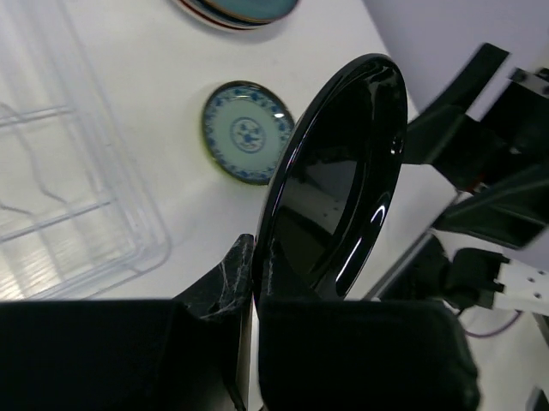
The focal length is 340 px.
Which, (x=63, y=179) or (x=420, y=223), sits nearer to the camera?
(x=63, y=179)

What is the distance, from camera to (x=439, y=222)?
203mm

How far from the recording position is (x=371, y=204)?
0.744ft

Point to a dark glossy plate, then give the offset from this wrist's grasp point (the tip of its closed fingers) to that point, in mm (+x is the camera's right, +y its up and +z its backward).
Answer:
(343,180), offset (48, 35, -55)

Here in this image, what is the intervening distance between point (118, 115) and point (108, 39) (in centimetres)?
9.6

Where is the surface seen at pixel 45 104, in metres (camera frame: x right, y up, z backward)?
(-0.248, 0.114, -0.354)

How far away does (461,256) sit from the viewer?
0.525 metres

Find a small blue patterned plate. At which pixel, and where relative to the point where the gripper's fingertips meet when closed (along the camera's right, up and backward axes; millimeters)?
(247,131), offset (-33, 126, -318)

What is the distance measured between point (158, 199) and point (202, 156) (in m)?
0.083

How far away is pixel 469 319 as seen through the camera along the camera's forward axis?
0.661 metres

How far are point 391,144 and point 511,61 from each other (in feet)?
1.810

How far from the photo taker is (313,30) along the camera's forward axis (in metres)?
0.579

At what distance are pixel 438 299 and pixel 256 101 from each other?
1.425 feet

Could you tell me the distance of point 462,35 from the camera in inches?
24.27

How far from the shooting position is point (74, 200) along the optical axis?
0.355m

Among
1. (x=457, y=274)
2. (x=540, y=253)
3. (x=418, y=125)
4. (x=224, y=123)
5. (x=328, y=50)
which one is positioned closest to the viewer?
(x=418, y=125)

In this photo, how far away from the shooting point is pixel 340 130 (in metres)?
0.179

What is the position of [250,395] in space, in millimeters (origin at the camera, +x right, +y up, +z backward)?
(-32, -234, -418)

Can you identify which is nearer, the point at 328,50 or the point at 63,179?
the point at 63,179
